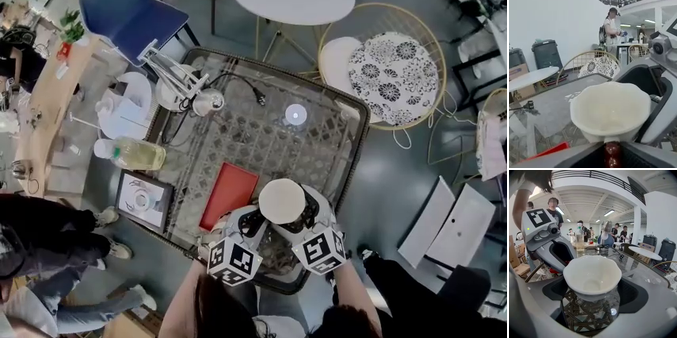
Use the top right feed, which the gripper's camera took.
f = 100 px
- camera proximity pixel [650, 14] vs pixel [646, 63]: Pixel [646, 63].
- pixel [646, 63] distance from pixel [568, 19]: 3.3m.
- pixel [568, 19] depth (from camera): 2.7m.
